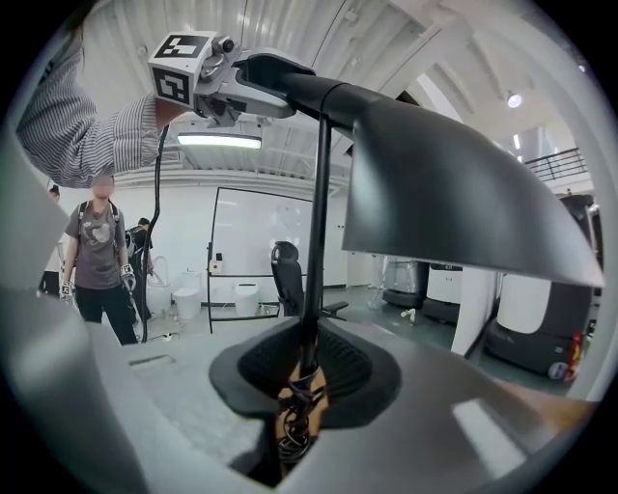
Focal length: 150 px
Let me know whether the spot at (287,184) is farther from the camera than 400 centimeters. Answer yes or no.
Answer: no
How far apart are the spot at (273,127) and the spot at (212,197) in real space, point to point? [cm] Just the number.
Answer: 184
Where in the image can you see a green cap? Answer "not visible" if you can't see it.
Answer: not visible
